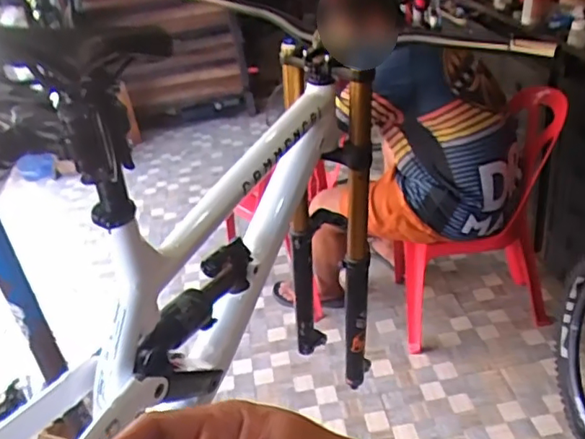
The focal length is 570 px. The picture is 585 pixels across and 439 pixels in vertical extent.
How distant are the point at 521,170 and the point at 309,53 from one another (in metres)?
1.035

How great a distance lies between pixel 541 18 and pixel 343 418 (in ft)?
5.459

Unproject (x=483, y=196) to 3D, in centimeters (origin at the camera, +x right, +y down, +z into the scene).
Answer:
(54.6, -6.7, 161.9)

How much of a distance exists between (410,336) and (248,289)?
4.056 feet

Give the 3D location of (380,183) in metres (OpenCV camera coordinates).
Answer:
(0.263, -0.107, 1.694)

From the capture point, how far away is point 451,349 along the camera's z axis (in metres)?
1.923

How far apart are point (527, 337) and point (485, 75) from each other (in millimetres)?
880

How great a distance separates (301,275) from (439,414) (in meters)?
0.760

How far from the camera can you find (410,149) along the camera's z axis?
169.8cm

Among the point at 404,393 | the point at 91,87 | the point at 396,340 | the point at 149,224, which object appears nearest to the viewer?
the point at 91,87

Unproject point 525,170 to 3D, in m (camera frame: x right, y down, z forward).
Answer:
(0.724, -0.154, 1.762)

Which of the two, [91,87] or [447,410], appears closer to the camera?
[91,87]

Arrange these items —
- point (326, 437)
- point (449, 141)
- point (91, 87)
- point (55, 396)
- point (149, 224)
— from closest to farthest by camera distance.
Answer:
1. point (326, 437)
2. point (91, 87)
3. point (55, 396)
4. point (449, 141)
5. point (149, 224)

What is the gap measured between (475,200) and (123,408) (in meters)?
1.241

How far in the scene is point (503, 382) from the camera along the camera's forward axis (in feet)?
5.830

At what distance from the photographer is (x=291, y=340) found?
80.94 inches

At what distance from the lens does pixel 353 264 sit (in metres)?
1.158

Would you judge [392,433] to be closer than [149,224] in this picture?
Yes

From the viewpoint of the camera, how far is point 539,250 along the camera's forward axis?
7.349 feet

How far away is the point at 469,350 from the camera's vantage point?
6.231ft

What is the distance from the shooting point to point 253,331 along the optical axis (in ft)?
6.947

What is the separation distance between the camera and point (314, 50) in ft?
3.294

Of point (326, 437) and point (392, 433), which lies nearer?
point (326, 437)
